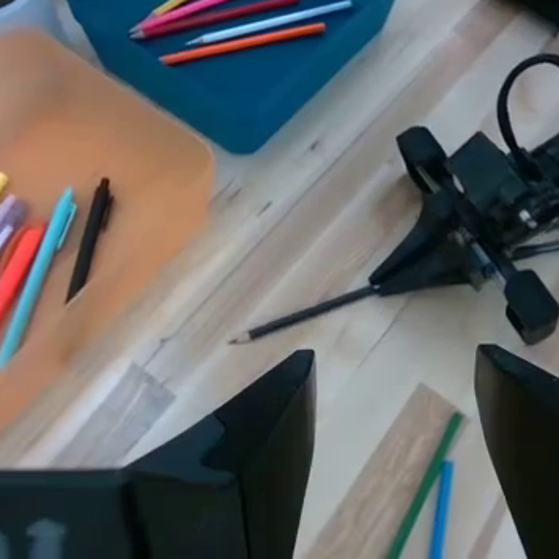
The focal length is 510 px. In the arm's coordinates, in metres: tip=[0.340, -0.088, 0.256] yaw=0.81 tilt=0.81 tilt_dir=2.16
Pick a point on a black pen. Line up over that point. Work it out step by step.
Black pen: at (101, 205)
Spot straight below the gripper: (276, 472)
Gap right in the picture ≈ -0.145 m
Gap up in the picture ≈ 0.187 m
Picture right, in the arm's axes = (cos(yaw), sin(yaw)) = (cos(0.81), sin(0.81)) = (0.689, 0.724)
Picture up, in the arm's axes = (-sin(yaw), cos(yaw)) = (-0.724, 0.689)
Move = gap right × picture right + gap up × picture up = -0.145 × (0.689, 0.724) + 0.187 × (-0.724, 0.689) = (-0.235, 0.024) m
Goal = tip + move = (0.340, -0.088) + (-0.235, 0.024) = (0.105, -0.064) m
Distance to move = √((-0.235)² + 0.024²) = 0.236 m
Lined up already (within 0.02 m)? 0.236 ≥ 0.02, so no
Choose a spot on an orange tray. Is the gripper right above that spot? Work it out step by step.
Orange tray: at (24, 115)
Spot straight below the gripper: (276, 472)
Gap right in the picture ≈ -0.218 m
Gap up in the picture ≈ 0.262 m
Picture right, in the arm's axes = (cos(yaw), sin(yaw)) = (cos(0.81), sin(0.81)) = (0.689, 0.724)
Picture up, in the arm's axes = (-sin(yaw), cos(yaw)) = (-0.724, 0.689)
Move = gap right × picture right + gap up × picture up = -0.218 × (0.689, 0.724) + 0.262 × (-0.724, 0.689) = (-0.340, 0.023) m
Goal = tip + move = (0.340, -0.088) + (-0.340, 0.023) = (0.000, -0.065) m
Distance to move = √((-0.340)² + 0.023²) = 0.341 m
Lined up (within 0.02 m)? 0.341 ≥ 0.02, so no
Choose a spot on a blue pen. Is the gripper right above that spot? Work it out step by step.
Blue pen: at (63, 214)
Spot straight below the gripper: (276, 472)
Gap right in the picture ≈ -0.170 m
Gap up in the picture ≈ 0.176 m
Picture right, in the arm's axes = (cos(yaw), sin(yaw)) = (cos(0.81), sin(0.81)) = (0.689, 0.724)
Picture up, in the arm's axes = (-sin(yaw), cos(yaw)) = (-0.724, 0.689)
Move = gap right × picture right + gap up × picture up = -0.170 × (0.689, 0.724) + 0.176 × (-0.724, 0.689) = (-0.245, -0.002) m
Goal = tip + move = (0.340, -0.088) + (-0.245, -0.002) = (0.095, -0.090) m
Distance to move = √((-0.245)² + (-0.002)²) = 0.245 m
Lined up (within 0.02 m)? 0.245 ≥ 0.02, so no
